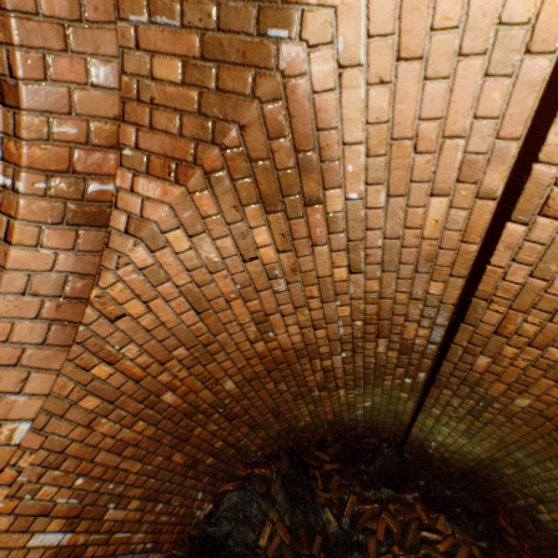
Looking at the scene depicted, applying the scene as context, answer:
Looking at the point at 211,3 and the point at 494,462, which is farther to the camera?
the point at 494,462

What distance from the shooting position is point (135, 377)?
8.19 feet

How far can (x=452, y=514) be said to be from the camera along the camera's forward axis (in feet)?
17.8

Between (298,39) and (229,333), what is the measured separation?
1863 mm

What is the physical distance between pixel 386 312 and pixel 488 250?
0.91 m

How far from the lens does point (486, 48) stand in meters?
1.19

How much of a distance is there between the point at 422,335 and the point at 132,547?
317cm

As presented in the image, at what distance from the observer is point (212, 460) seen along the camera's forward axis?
13.9ft

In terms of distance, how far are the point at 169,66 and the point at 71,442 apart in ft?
7.07

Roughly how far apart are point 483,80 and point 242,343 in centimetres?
213

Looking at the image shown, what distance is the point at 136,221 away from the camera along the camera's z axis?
1767 millimetres

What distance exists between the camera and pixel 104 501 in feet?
9.76

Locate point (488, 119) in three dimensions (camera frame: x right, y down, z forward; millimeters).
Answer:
(738, -562, 1380)

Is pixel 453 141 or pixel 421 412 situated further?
pixel 421 412

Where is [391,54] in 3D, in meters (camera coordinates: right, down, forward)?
(0.36, -0.71, 1.25)

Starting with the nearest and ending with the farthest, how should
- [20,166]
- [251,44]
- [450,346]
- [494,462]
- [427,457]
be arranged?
1. [251,44]
2. [20,166]
3. [450,346]
4. [494,462]
5. [427,457]

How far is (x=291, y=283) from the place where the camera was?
238 centimetres

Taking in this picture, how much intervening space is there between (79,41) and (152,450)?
2.82 metres

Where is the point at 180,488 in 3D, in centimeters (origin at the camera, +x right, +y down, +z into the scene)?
(-96, 206, 397)

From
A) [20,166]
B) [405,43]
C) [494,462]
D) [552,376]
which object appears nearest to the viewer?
[405,43]

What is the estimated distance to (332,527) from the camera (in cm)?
542

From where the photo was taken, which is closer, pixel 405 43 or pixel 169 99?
pixel 405 43

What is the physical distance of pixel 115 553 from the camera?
134 inches
